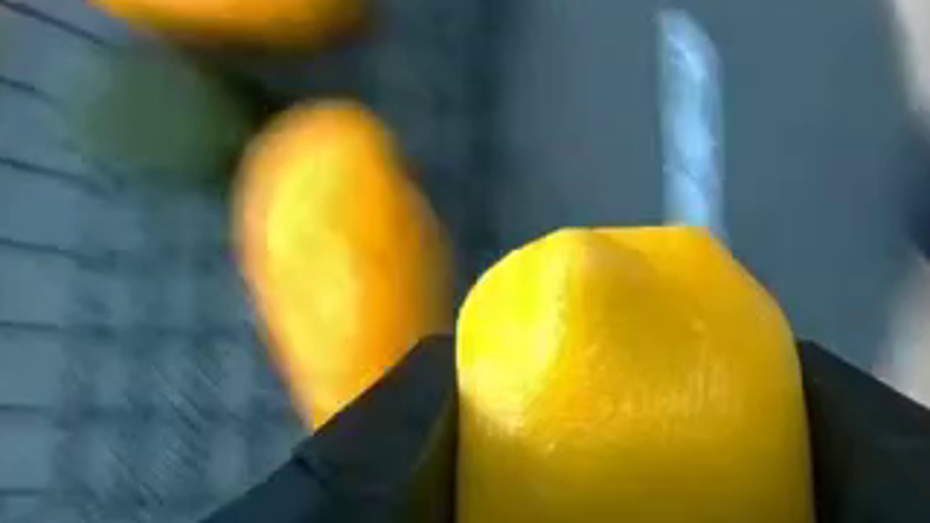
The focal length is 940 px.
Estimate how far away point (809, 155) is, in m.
0.29
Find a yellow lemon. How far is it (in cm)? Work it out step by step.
Position in the image: (635, 448)
Edges: (460, 482), (809, 482)
Apparent size = 809 − 460 = 349 px
Actual size ≈ 3.3 cm
Depth = focal length × actual size ÷ apparent size = 940 × 3.3 ÷ 349 = 8.9 cm
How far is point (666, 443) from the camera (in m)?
0.09
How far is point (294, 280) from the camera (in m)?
0.27
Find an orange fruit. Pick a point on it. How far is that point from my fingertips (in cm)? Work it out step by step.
Where the fingertips would meet: at (640, 388), depth ≈ 11.0 cm
Orange fruit: at (344, 248), depth ≈ 27.0 cm
Forward = object depth − fingertip depth = 27.0 − 11.0 = 16.0 cm
Right of the fingertips ≈ -7.0 cm
Down from the fingertips ≈ -1.2 cm
Total distance = √(forward² + right² + down²) = √(16.0² + (-7.0)² + (-1.2)²) = 17.5 cm
